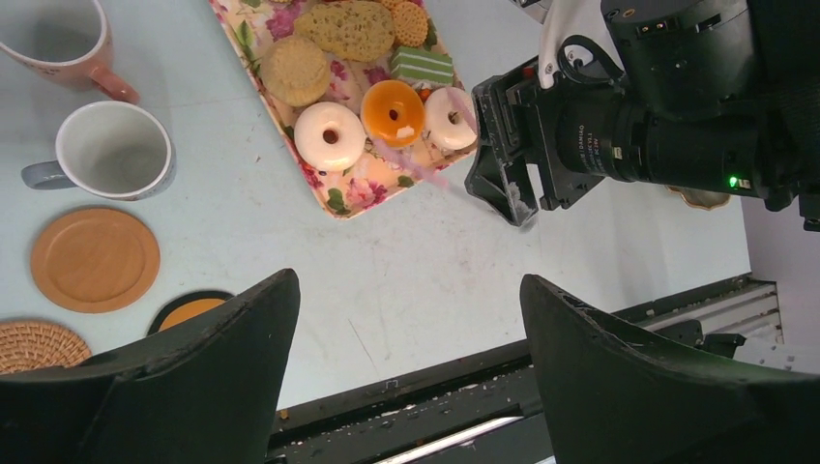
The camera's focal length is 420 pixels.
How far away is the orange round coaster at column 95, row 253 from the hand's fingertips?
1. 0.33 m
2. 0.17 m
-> 1
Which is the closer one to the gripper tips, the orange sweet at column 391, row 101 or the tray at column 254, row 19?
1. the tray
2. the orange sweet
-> 2
